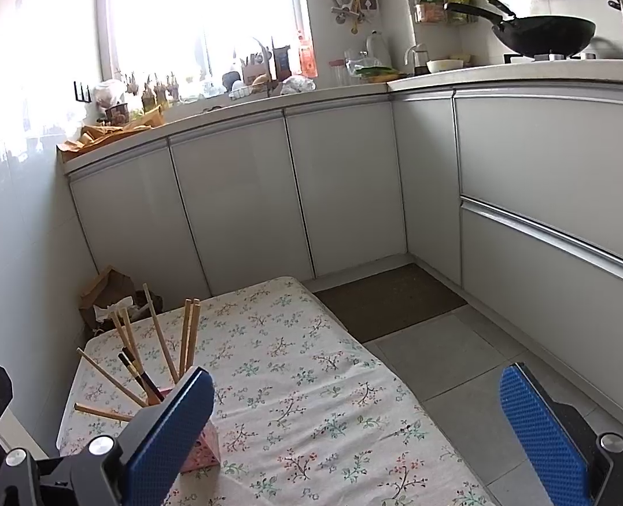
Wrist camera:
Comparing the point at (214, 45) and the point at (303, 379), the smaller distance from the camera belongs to the point at (303, 379).
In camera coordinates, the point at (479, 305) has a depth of 1080 millimeters.
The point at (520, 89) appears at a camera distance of 617 millimeters.
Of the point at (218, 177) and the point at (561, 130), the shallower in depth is the point at (561, 130).
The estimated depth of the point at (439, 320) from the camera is 1106 millimeters.
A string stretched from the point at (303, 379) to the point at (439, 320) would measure 701 millimeters.
